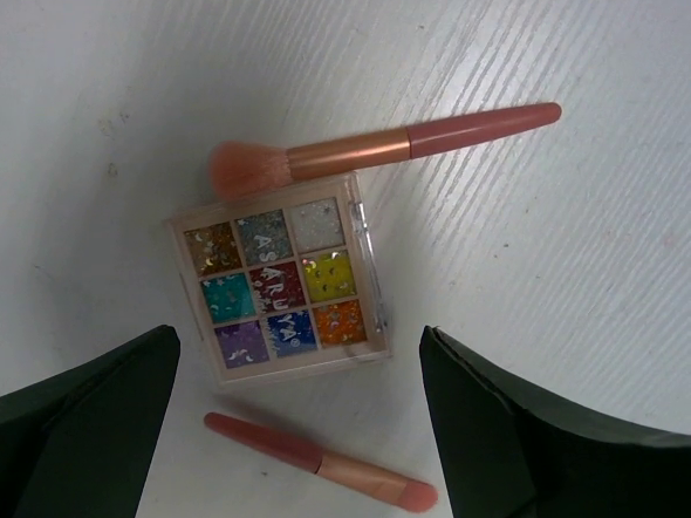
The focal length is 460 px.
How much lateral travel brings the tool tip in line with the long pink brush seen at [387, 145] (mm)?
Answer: Maybe 29 millimetres right.
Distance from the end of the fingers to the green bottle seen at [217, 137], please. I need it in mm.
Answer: No green bottle in view, so I can't say.
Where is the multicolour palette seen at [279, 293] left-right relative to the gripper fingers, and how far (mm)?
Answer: Approximately 8 millimetres left.
